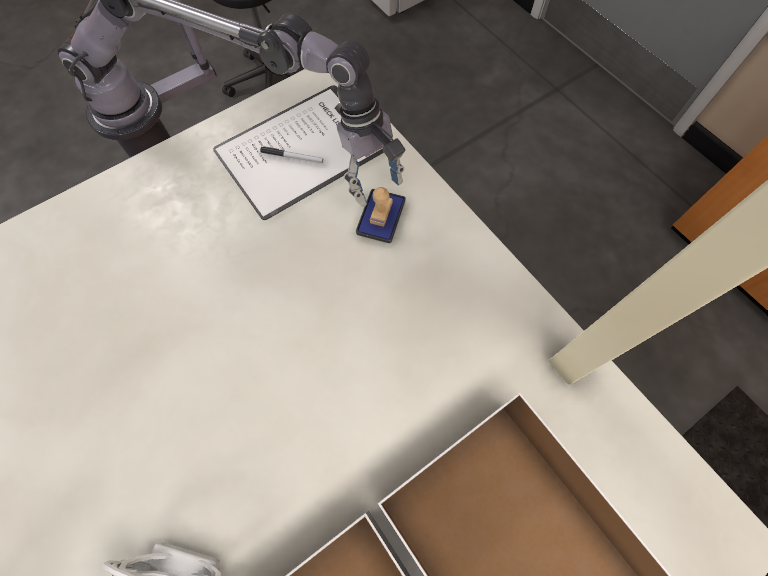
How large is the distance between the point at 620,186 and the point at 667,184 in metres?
0.209

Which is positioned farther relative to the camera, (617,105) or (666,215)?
(617,105)

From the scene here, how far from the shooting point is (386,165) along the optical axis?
1.015 m

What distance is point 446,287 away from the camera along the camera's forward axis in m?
0.901

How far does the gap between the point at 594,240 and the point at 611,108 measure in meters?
0.747

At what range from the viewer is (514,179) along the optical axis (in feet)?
6.916

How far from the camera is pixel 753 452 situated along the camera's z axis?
5.385 feet

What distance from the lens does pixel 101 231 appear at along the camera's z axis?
0.956m

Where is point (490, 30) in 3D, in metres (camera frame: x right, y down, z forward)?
(0.557, -1.348, 2.482)

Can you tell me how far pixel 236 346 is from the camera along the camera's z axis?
0.858 metres

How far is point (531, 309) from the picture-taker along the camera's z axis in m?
0.882

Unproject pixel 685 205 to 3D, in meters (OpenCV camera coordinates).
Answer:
(1.302, -0.356, 2.048)

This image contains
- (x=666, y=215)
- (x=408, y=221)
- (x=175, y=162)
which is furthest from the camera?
(x=666, y=215)

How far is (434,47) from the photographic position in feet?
7.991

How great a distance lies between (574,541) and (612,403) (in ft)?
0.760

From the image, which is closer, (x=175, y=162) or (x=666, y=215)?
(x=175, y=162)

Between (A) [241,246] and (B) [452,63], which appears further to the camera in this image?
(B) [452,63]

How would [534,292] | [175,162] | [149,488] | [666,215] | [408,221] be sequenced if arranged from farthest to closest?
1. [666,215]
2. [175,162]
3. [408,221]
4. [534,292]
5. [149,488]

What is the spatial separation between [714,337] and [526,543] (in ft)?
4.985

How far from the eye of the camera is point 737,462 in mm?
1628

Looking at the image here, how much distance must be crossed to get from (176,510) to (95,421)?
21.3 centimetres

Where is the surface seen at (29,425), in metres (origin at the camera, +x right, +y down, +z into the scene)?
(-0.602, 0.234, 0.806)

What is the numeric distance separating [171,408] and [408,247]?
518 mm
